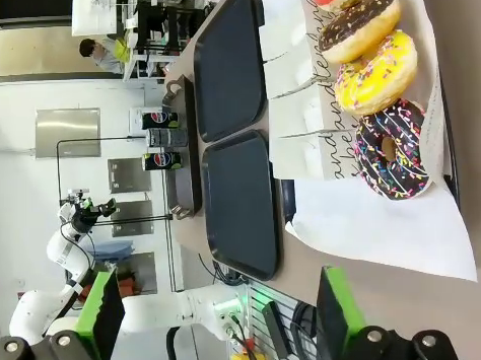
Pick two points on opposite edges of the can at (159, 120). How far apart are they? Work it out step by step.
Actual size ≈ 10.7 cm
Opposite edges: (142, 121), (177, 119)
Size in pixels = √((177 − 142)² + (121 − 119)²) = 35 px
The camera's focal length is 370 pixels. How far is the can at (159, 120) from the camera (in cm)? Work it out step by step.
Depth = focal length × actual size / size in pixels = 370 × 10.7 / 35 = 113.1 cm
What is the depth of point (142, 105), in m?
4.04
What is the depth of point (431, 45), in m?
0.25
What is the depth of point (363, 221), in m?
0.38
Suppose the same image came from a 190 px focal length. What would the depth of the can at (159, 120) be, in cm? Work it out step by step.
Depth = focal length × actual size / size in pixels = 190 × 10.7 / 35 = 58.1 cm
